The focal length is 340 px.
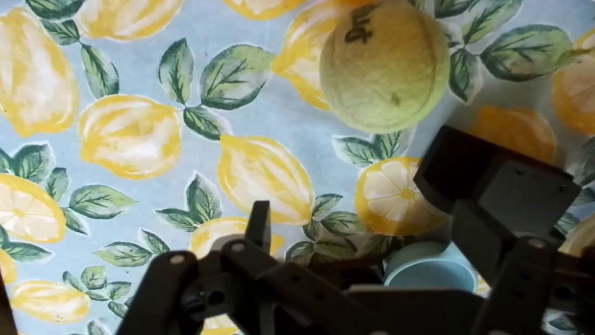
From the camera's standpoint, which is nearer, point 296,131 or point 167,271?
point 167,271

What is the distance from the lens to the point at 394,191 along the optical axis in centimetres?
26.6

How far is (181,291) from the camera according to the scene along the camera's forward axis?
9.5cm

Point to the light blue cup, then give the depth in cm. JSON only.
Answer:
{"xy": [418, 251], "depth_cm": 27.3}

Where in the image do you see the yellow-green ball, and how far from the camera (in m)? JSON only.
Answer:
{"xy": [385, 70], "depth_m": 0.153}

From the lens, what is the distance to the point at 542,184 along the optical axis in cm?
20.3

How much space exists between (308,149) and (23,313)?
387 millimetres

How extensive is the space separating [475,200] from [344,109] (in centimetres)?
10.5

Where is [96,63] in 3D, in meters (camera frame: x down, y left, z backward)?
(-0.071, 0.136, -0.227)

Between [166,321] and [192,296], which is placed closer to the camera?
[166,321]

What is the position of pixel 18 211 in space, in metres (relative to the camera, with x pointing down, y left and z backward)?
(0.036, 0.249, -0.301)

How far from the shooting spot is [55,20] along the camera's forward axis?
21.5 cm

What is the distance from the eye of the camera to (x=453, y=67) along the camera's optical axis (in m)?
0.214

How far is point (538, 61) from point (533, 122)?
0.041 m

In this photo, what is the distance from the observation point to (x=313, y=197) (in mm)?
272

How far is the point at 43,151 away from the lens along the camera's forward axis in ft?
0.873

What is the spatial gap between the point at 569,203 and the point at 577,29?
10.3 cm

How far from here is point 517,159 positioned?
20.2cm
